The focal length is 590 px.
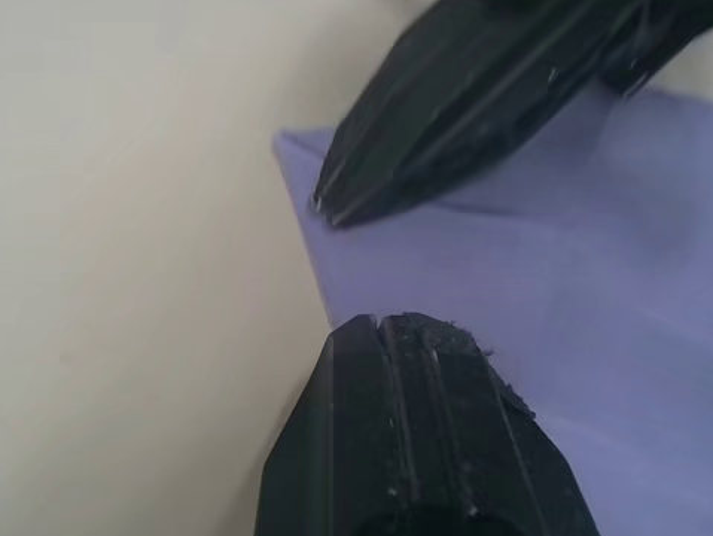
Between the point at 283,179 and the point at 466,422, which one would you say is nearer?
the point at 466,422

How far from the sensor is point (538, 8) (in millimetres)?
104

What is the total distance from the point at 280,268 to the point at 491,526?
0.225ft

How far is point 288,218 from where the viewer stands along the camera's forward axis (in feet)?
0.39

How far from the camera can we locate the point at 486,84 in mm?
105

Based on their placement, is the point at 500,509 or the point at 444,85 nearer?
the point at 500,509

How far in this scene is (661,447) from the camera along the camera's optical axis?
9.7 centimetres

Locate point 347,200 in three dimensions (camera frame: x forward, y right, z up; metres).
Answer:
(0.111, -0.002, 0.013)

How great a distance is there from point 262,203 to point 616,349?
7.3 centimetres

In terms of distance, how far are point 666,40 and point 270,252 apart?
91 mm

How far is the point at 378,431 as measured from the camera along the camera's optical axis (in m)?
0.06

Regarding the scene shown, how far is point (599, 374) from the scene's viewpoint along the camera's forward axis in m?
0.10

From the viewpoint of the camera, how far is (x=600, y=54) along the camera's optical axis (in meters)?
0.11

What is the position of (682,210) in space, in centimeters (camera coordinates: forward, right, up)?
(13.1, 7.2, 1.3)

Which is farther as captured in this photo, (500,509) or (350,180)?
(350,180)

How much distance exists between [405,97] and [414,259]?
0.03 meters

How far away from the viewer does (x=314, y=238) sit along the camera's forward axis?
116 millimetres

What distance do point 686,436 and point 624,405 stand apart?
11mm

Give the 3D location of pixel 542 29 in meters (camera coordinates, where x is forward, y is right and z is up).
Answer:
(0.103, 0.033, 0.042)

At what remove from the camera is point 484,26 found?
0.11 meters
